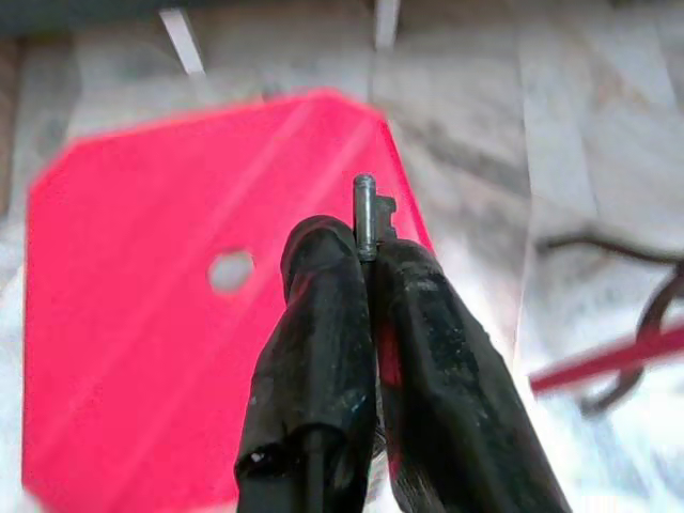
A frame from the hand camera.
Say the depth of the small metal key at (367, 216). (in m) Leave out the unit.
0.096
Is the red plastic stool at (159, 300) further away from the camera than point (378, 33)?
no
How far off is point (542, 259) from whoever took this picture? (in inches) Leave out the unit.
29.9
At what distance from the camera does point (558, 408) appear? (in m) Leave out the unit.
0.665
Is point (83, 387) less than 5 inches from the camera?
no
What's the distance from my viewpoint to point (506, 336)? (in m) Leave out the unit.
0.705
